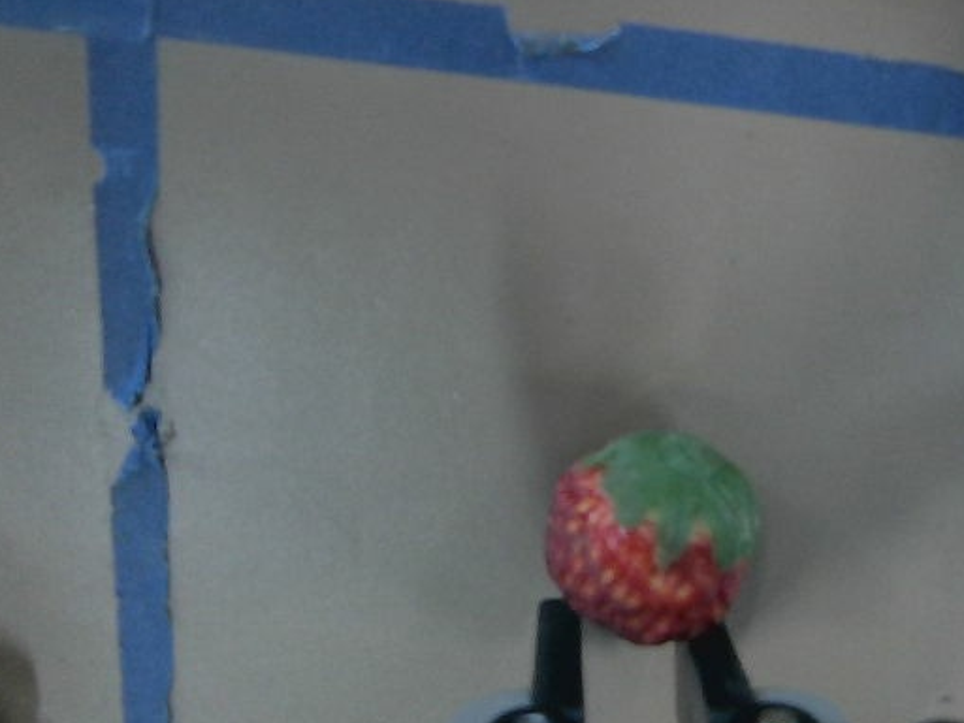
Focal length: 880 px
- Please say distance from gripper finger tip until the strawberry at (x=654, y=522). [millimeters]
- 44 millimeters
